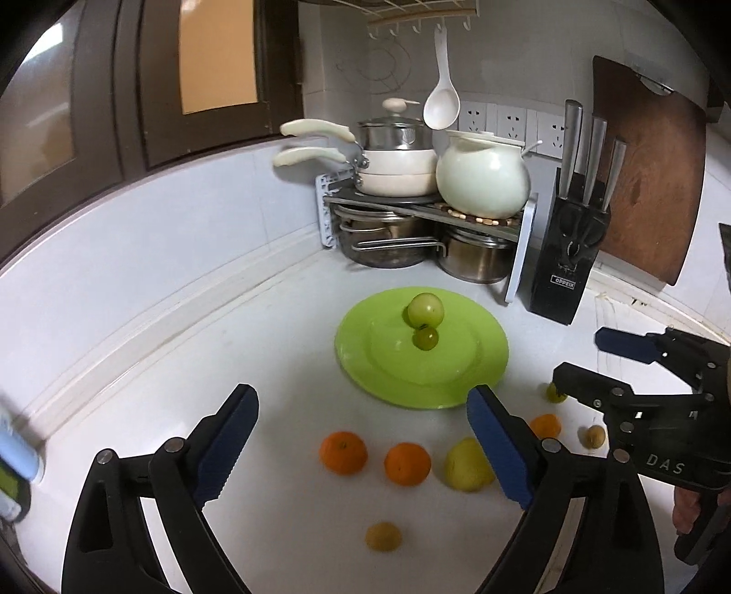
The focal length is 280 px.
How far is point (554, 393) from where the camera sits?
0.259 m

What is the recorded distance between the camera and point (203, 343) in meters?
0.381

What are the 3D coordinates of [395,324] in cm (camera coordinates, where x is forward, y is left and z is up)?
(39.4, -4.7, -2.0)

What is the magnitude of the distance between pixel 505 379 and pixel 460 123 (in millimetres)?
504

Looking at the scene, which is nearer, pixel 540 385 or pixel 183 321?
pixel 540 385

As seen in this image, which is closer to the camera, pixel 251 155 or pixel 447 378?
pixel 447 378

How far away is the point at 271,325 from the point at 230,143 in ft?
1.153

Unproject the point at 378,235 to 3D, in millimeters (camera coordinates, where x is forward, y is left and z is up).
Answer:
(480, -29, 130)

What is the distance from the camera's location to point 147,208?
0.299 metres

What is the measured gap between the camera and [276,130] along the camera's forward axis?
1.573 ft

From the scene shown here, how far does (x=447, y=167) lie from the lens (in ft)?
1.196

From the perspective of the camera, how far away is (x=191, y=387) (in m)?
0.313

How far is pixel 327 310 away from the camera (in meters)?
0.436

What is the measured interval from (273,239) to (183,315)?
226 mm

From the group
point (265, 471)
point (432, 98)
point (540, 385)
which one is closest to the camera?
point (265, 471)

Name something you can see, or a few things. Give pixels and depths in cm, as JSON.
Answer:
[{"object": "large green fruit", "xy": [425, 310], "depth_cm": 36.0}, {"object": "white counter", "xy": [229, 366], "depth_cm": 34.5}, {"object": "small green fruit", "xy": [425, 339], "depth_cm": 34.4}, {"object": "yellow fruit", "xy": [466, 464], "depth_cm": 19.2}]

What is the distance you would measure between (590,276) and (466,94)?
1.510ft

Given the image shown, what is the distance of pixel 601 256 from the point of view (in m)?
0.421
